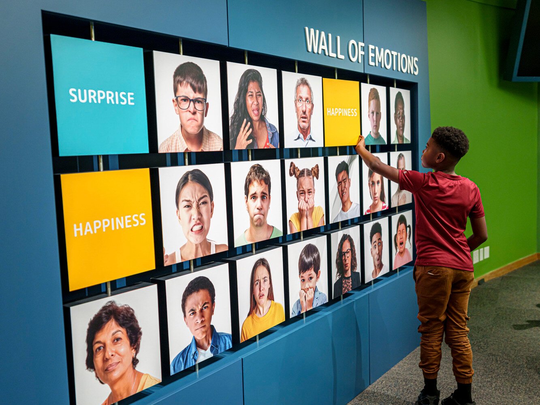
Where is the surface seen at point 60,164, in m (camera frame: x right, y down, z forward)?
(-0.80, -0.14, 1.87)

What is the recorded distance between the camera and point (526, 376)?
3.51 meters

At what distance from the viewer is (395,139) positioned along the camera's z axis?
12.4ft

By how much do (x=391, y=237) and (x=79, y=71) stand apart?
8.87ft

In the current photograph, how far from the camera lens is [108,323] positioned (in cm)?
186

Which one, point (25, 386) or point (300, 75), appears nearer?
point (25, 386)

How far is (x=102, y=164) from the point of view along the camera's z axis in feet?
6.45

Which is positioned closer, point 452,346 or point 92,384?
point 92,384

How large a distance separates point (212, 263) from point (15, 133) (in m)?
1.11

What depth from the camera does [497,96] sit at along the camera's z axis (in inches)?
251

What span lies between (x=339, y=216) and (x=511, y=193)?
15.1 feet

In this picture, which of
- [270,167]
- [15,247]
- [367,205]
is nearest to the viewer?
[15,247]

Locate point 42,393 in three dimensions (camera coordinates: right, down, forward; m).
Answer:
(-0.75, 0.63, 1.62)

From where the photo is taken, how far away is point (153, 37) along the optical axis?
210 centimetres

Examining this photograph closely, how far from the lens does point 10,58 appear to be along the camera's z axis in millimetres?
1517

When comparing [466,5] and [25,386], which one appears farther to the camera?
[466,5]

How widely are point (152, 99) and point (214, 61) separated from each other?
41 cm

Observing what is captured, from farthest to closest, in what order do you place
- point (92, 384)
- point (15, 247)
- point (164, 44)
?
point (164, 44), point (92, 384), point (15, 247)

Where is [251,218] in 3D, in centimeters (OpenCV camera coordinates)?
(-9, 8, 254)

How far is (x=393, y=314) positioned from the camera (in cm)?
374

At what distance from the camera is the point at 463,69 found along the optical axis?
5523 millimetres

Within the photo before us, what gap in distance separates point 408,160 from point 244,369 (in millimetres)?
2301

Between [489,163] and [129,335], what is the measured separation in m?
5.52
